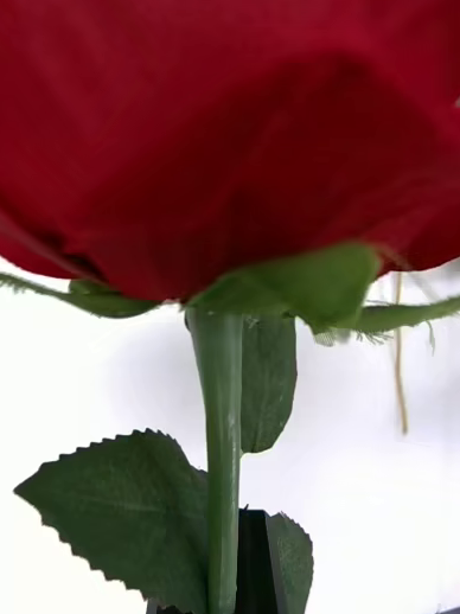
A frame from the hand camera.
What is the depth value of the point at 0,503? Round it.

roughly 13 in

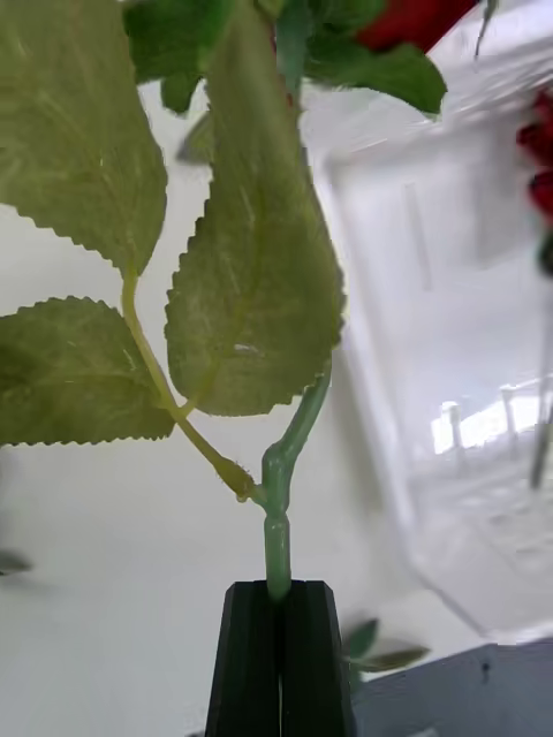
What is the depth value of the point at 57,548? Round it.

roughly 15 in

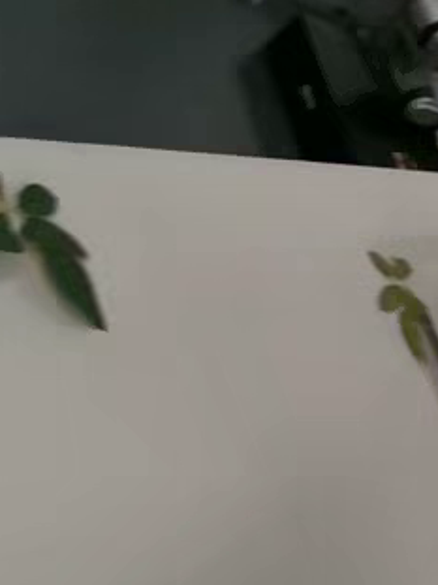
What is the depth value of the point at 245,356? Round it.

roughly 27 in

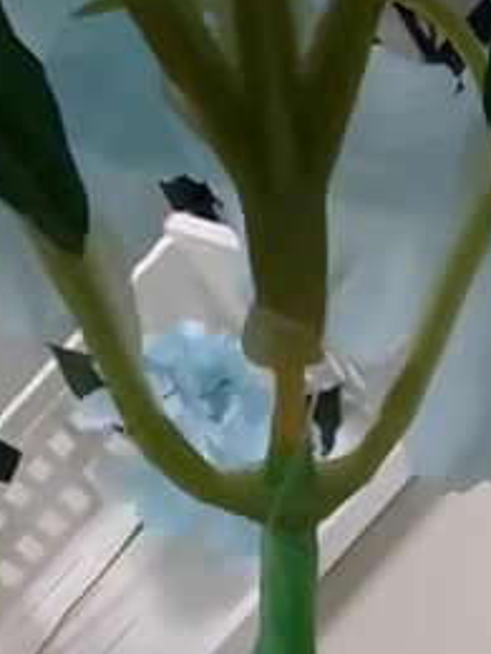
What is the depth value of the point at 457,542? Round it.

roughly 21 in

